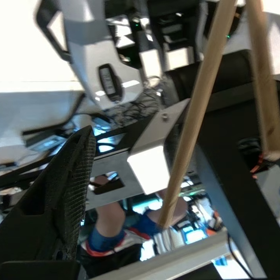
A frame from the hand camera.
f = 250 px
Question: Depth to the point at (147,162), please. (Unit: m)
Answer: 0.378 metres

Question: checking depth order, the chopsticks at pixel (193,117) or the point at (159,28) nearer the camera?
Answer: the chopsticks at pixel (193,117)

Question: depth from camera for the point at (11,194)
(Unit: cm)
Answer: 40.3 centimetres

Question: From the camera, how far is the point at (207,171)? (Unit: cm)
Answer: 33.6 centimetres

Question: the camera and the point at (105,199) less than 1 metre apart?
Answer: yep

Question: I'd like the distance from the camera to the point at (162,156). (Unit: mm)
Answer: 373 millimetres

